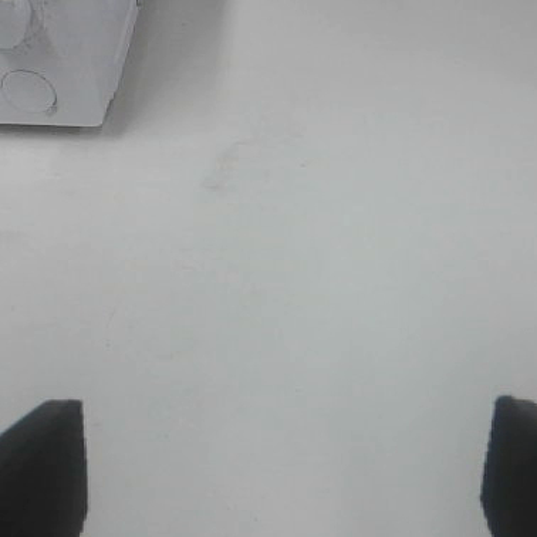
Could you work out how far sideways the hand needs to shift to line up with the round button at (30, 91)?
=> 16.5 cm to the left
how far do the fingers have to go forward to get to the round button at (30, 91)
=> 40.1 cm
